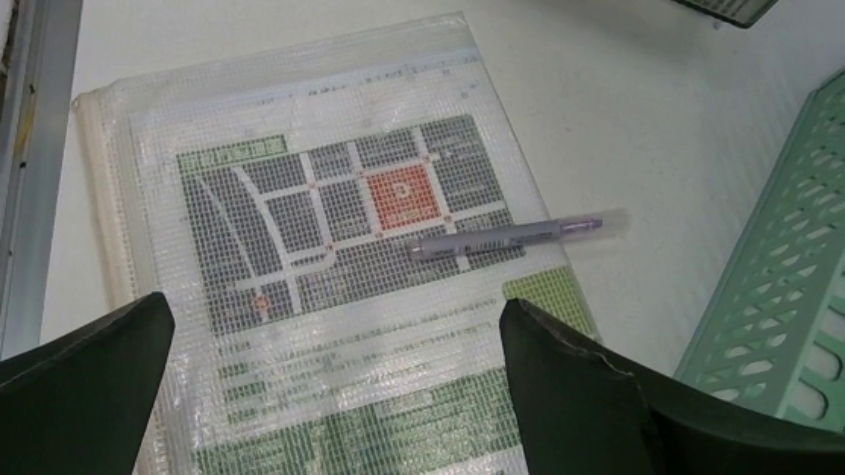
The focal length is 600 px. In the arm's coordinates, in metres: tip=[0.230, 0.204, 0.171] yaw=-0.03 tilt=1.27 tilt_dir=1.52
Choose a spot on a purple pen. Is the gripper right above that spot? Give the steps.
Purple pen: at (521, 237)
Spot straight below the gripper: (322, 395)
Error right in the picture ≈ 0.102 m
Error up in the picture ≈ 0.082 m
Picture right, in the arm's axes = (cos(yaw), sin(yaw)) = (cos(-0.03), sin(-0.03)) = (1.000, -0.030)
Picture up, in the arm's axes = (-sin(yaw), cos(yaw)) = (0.030, 1.000)
Move = error right * picture right + error up * picture up = 0.102 * (1.000, -0.030) + 0.082 * (0.030, 1.000) = (0.104, 0.079) m
Target = tip + move = (0.230, 0.204) + (0.104, 0.079) = (0.334, 0.283) m
Length of the move = sqrt(0.104^2 + 0.079^2) = 0.131 m
Lined up (within 0.02 m)? 0.131 >= 0.02, so no
